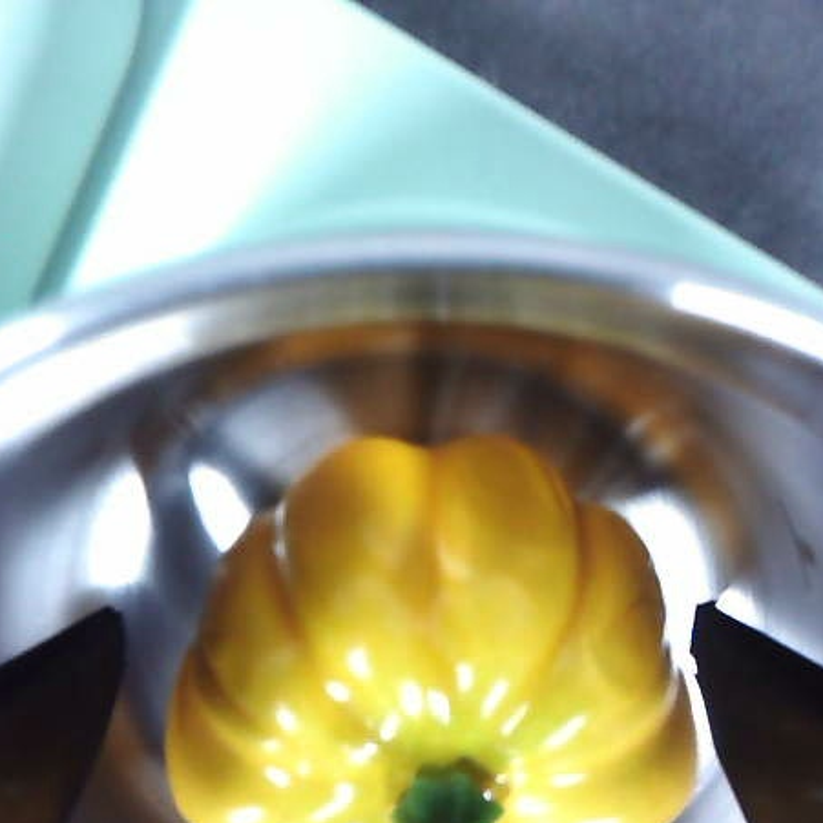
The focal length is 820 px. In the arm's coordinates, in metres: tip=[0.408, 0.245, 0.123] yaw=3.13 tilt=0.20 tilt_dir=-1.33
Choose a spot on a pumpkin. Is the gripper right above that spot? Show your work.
Pumpkin: at (438, 685)
Spot straight below the gripper: (413, 633)
Error right in the picture ≈ 0.004 m
Error up in the picture ≈ 0.005 m, after correcting for the viewing angle (in raw pixels, the point is below the landing spot)
Picture right, in the arm's axes = (cos(yaw), sin(yaw)) = (cos(3.13), sin(3.13)) = (-1.000, 0.012)
Picture up, in the arm's axes = (-sin(yaw), cos(yaw)) = (-0.012, -1.000)
Move = error right * picture right + error up * picture up = 0.004 * (-1.000, 0.012) + 0.005 * (-0.012, -1.000) = (-0.004, -0.005) m
Target = tip + move = (0.408, 0.245) + (-0.004, -0.005) = (0.404, 0.240) m
Length of the move = sqrt((-0.004)^2 + (-0.005)^2) = 0.006 m
Lined up (within 0.02 m)? 0.006 < 0.02, so yes
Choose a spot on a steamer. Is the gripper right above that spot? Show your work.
Steamer: at (411, 349)
Spot straight below the gripper: (413, 633)
Error right in the picture ≈ -0.003 m
Error up in the picture ≈ 0.039 m
Picture right, in the arm's axes = (cos(yaw), sin(yaw)) = (cos(3.13), sin(3.13)) = (-1.000, 0.012)
Picture up, in the arm's axes = (-sin(yaw), cos(yaw)) = (-0.012, -1.000)
Move = error right * picture right + error up * picture up = -0.003 * (-1.000, 0.012) + 0.039 * (-0.012, -1.000) = (0.003, -0.039) m
Target = tip + move = (0.408, 0.245) + (0.003, -0.039) = (0.411, 0.206) m
Length of the move = sqrt(0.003^2 + (-0.039)^2) = 0.039 m
Lined up (within 0.02 m)? 0.039 >= 0.02, so no
